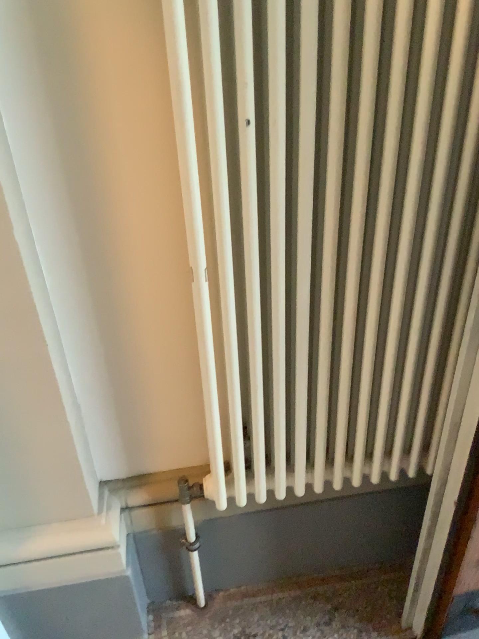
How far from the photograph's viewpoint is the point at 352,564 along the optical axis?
1.52 m

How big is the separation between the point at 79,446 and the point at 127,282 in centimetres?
37

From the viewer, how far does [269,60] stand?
2.53 feet

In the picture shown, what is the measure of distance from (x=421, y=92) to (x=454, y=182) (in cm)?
17

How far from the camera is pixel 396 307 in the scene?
1.01 meters

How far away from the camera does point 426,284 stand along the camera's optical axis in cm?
101

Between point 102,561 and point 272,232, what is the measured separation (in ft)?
2.78

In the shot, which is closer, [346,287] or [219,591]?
[346,287]

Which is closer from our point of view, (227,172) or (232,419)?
(227,172)

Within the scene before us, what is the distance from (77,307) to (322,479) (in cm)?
67

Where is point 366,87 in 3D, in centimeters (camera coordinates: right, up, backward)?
(19, 34, -79)

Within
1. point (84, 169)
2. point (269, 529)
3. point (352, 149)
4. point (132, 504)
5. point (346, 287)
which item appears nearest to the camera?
point (352, 149)

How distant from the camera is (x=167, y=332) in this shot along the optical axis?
1.10 metres

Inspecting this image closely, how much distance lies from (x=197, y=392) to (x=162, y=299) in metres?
0.25

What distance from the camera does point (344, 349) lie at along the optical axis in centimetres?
107

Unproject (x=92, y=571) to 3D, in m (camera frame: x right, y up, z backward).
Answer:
(-0.33, -0.59, -1.21)

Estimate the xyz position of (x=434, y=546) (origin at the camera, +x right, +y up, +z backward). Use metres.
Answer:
(0.42, -0.51, -1.14)

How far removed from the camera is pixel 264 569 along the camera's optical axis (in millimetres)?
1473

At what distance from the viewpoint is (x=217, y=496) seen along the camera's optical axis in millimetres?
1227

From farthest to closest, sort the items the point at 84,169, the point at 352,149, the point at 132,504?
1. the point at 132,504
2. the point at 84,169
3. the point at 352,149

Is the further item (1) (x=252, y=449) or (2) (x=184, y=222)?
(1) (x=252, y=449)

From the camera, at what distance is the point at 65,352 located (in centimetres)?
106

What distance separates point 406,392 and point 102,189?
0.74 meters
